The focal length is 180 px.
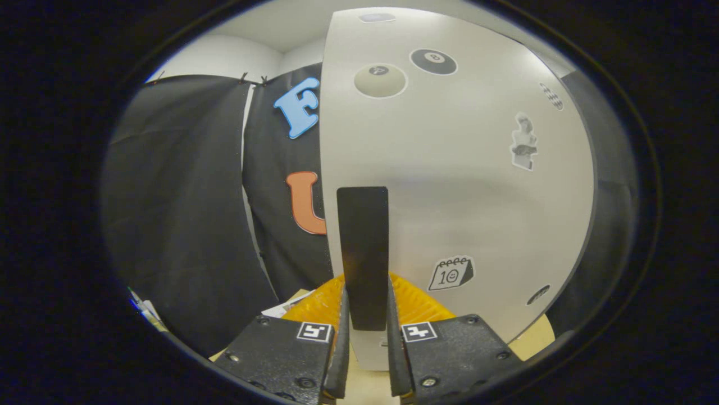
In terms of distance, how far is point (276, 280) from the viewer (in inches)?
33.25

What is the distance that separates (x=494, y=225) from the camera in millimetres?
147

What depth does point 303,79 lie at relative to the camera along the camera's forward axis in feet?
2.34

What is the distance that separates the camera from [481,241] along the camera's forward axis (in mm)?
152

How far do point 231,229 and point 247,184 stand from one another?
28.6 centimetres

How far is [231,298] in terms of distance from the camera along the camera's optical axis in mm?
597

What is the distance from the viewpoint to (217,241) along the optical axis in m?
0.61

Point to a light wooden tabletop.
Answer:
[533, 340]

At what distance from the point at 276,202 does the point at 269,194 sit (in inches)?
2.39

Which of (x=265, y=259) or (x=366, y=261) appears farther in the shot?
(x=265, y=259)

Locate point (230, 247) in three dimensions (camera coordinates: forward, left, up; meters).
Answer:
(0.662, 0.646, -0.235)

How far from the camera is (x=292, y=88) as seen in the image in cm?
72.9

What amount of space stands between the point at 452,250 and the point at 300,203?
0.71m

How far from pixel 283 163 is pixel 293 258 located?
20.72 inches

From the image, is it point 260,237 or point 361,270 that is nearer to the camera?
point 361,270

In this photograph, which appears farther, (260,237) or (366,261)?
(260,237)

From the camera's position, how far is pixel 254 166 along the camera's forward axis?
79.6 cm

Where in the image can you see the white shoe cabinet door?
(449, 185)

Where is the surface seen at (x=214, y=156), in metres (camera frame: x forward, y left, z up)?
(0.615, 0.732, 0.270)

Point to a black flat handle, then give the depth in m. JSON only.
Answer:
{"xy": [363, 253], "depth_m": 0.123}
